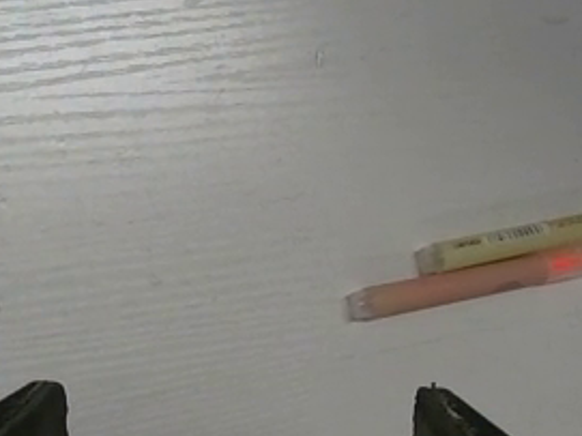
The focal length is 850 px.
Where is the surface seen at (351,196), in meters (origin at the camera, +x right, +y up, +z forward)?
(0.022, 0.007, 0.312)

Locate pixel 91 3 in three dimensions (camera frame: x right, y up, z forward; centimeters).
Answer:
(-6.6, 7.0, 28.5)

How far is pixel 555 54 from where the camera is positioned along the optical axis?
34.3 centimetres

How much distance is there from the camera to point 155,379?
28.6cm

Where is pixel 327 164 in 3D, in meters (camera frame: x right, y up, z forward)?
(0.013, 0.019, 0.310)

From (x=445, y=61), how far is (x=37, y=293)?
0.172 metres

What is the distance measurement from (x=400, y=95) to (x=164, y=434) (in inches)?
5.93

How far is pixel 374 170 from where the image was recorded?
0.316 meters

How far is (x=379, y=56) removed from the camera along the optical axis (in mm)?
318

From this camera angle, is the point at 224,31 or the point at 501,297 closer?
the point at 224,31

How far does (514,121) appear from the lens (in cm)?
33.6

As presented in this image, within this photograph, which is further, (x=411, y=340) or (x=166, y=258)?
(x=411, y=340)

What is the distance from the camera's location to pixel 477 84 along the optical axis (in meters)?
0.331

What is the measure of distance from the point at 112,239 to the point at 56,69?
0.191ft

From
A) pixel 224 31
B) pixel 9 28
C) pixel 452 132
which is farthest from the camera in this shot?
pixel 452 132

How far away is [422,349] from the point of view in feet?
1.048

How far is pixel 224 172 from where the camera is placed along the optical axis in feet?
0.974

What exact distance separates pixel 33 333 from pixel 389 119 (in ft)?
0.489

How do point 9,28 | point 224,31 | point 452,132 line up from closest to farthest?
point 9,28 < point 224,31 < point 452,132

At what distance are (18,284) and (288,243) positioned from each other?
0.310ft

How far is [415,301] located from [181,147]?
0.102 m

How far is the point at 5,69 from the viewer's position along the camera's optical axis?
0.275m

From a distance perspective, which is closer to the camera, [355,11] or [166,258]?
[166,258]
